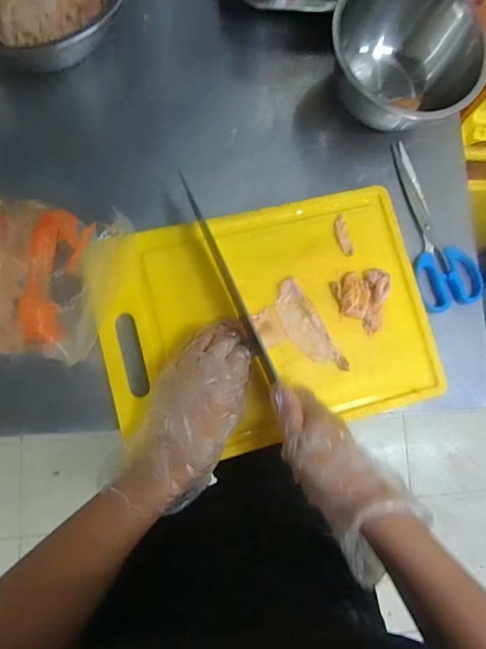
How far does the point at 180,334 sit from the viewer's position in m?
0.408

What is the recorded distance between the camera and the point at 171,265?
0.415 m

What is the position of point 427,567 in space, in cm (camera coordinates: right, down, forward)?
(12.9, 17.1, 27.9)

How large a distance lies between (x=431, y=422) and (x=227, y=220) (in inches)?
45.79

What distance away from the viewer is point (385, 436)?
129.4cm

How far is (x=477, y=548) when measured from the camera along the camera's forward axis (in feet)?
4.077

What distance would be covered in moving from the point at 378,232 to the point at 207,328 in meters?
0.229

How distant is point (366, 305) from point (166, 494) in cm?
27.6

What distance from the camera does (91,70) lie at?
0.480 metres

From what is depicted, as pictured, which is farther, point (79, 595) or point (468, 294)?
point (468, 294)

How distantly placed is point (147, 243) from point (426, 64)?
37.5 centimetres

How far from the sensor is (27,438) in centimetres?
104.6

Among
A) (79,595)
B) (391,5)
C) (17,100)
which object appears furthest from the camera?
(17,100)

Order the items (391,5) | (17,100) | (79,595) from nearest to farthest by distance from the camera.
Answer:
(79,595)
(391,5)
(17,100)

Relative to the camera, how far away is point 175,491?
1.087ft

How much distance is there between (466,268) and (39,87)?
1.791ft

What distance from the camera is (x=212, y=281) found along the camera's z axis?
41.9 centimetres

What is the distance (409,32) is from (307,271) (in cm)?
28.0

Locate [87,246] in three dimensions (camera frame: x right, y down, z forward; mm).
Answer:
(-140, -69, 356)

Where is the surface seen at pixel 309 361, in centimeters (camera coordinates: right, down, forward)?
(7.0, 3.9, 42.2)

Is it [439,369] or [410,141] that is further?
[410,141]

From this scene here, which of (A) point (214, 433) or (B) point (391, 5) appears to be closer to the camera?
(A) point (214, 433)

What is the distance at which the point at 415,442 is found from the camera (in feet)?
4.248
